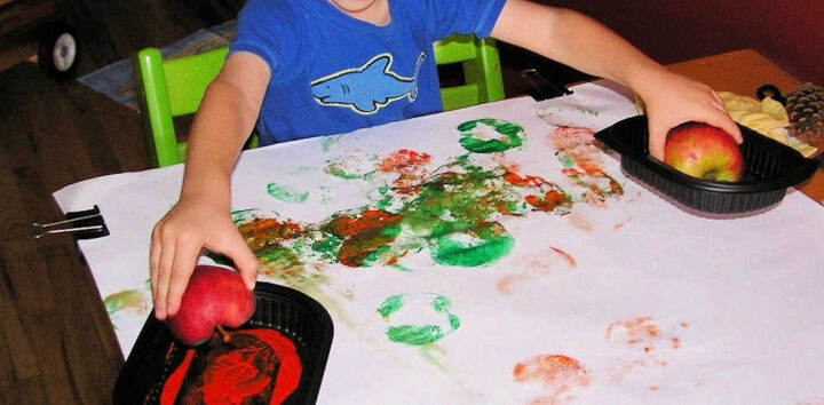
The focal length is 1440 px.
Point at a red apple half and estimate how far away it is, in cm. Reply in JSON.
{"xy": [211, 304], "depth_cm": 111.7}
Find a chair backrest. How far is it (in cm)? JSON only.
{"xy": [199, 70], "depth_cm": 145.7}
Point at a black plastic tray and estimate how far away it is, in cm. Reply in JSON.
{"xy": [712, 193], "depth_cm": 123.6}
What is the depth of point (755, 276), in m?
1.222
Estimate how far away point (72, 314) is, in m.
2.045
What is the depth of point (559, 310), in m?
1.193
